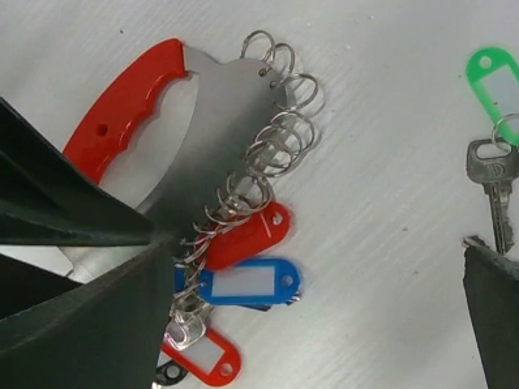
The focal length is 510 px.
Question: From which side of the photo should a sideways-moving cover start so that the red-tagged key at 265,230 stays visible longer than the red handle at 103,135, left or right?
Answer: left

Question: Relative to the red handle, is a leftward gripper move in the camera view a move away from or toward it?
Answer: toward

